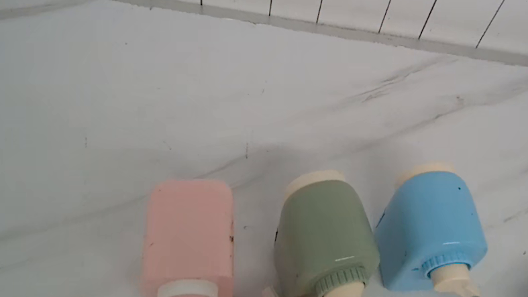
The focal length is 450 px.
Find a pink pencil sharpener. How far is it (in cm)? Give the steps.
Location: (187, 262)
Edge pixels: (142, 273), (233, 273)
Apparent span = 233 - 142 = 91 px
Physical span ≈ 5.0 cm
Distance from the camera = focal length * physical span / apparent span = 450 * 5.0 / 91 = 24.7 cm
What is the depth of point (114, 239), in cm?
33.2
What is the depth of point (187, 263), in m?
0.26
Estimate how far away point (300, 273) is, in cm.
28.2
